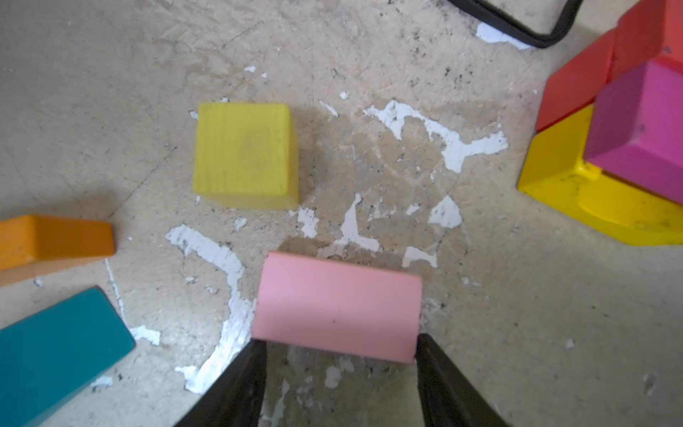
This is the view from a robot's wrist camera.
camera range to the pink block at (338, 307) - 8.7 centimeters.
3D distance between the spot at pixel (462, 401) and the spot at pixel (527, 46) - 15.6 centimeters.
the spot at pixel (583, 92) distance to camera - 9.7 centimeters.
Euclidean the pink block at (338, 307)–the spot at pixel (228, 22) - 13.4 centimeters.
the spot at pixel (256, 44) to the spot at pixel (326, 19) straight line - 3.7 centimeters.
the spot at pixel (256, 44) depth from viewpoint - 11.7 centimeters.
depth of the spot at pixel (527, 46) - 12.5 centimeters.
